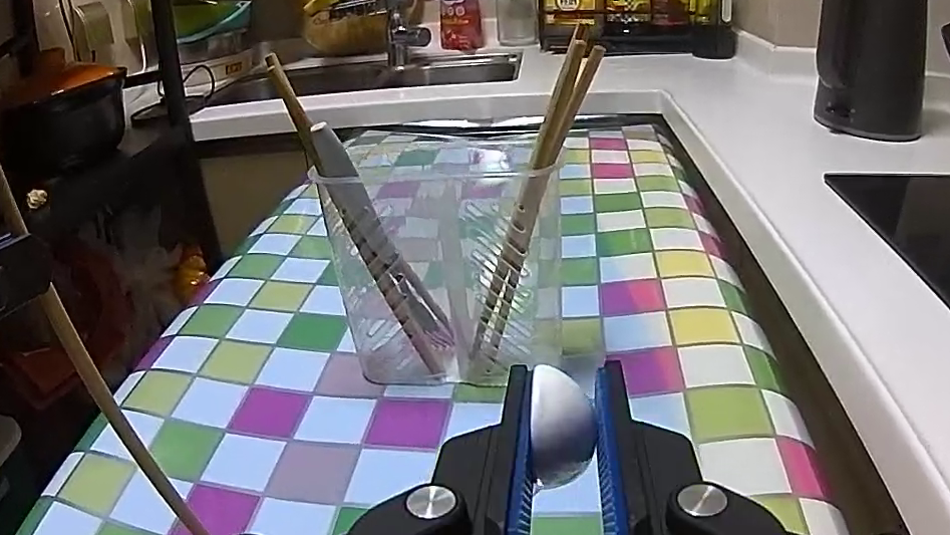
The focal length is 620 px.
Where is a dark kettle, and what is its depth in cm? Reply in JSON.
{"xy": [871, 40], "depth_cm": 67.1}
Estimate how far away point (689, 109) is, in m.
0.837
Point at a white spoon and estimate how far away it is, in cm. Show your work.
Position in the image: (562, 427)
Edge pixels: (563, 372), (563, 484)
Apparent size = 484 − 372 = 112 px
Real size ≈ 2.3 cm
Distance from the camera = focal length × real size / apparent size = 620 × 2.3 / 112 = 12.7 cm
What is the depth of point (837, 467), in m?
0.335
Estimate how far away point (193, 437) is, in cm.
34.6
